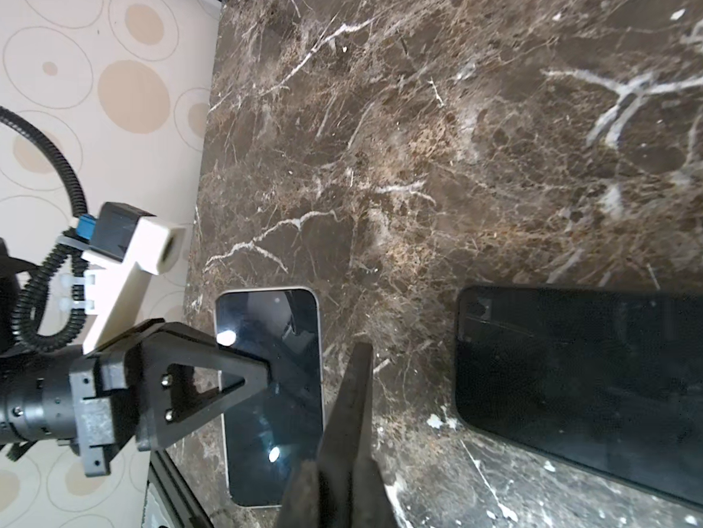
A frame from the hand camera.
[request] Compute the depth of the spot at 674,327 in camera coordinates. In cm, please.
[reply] 15.7
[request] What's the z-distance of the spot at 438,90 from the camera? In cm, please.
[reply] 26.9
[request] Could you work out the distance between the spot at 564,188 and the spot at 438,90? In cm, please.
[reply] 11.1
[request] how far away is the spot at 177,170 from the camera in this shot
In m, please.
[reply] 0.666
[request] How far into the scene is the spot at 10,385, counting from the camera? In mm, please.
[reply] 236
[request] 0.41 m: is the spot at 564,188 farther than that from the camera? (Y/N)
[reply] N
